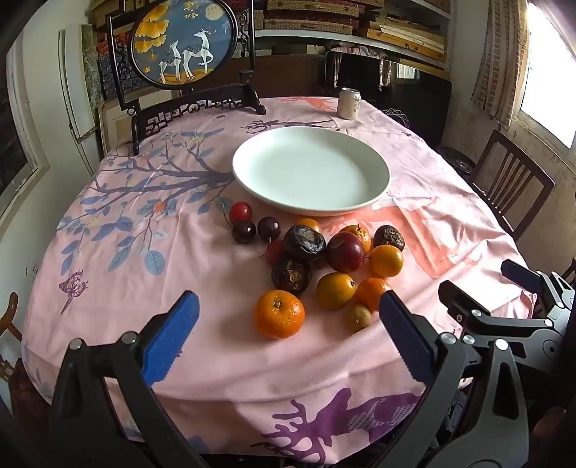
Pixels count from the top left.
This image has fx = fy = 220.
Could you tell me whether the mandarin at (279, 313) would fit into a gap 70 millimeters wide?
yes
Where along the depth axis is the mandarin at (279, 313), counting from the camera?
About 173 millimeters.
